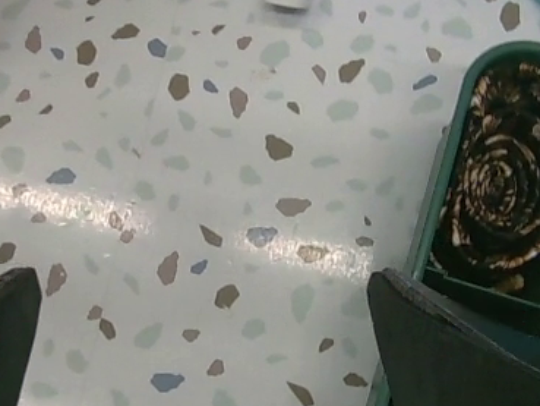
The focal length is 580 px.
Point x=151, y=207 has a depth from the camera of 35.8 cm.
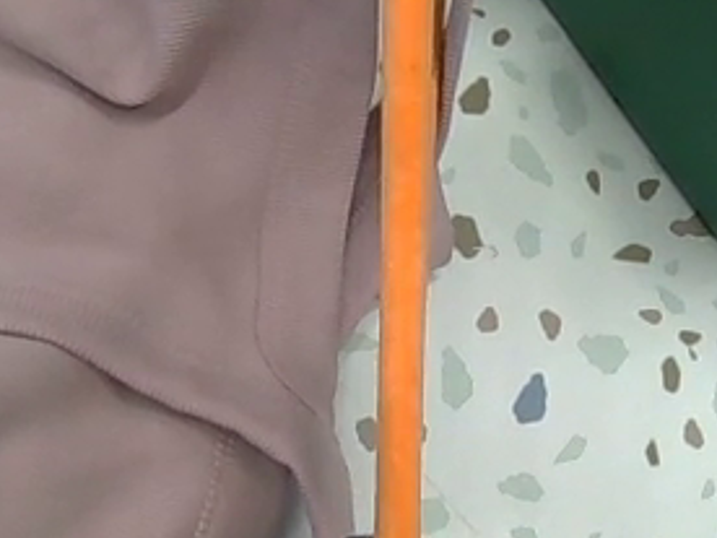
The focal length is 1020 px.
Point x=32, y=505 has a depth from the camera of 22.0 cm.
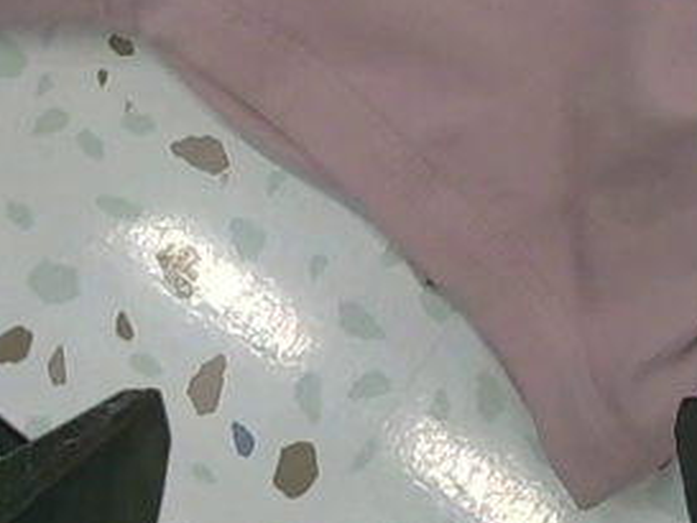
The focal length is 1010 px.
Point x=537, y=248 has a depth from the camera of 29.7 cm.
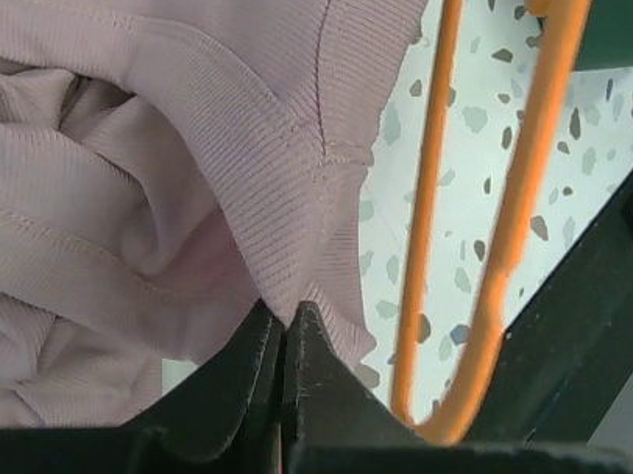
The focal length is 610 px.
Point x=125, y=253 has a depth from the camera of 17.9 cm.
